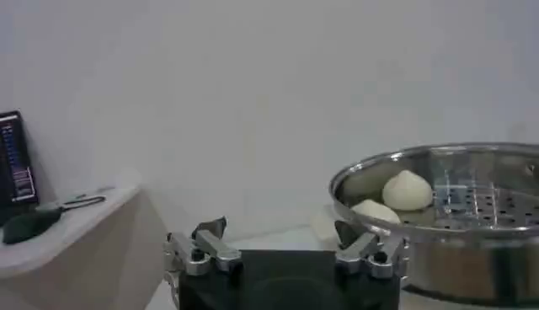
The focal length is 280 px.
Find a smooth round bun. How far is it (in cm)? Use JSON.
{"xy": [407, 194], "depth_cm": 42.6}
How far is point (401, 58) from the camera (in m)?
0.664
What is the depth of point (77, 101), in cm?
73.1
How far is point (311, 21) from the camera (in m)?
0.656
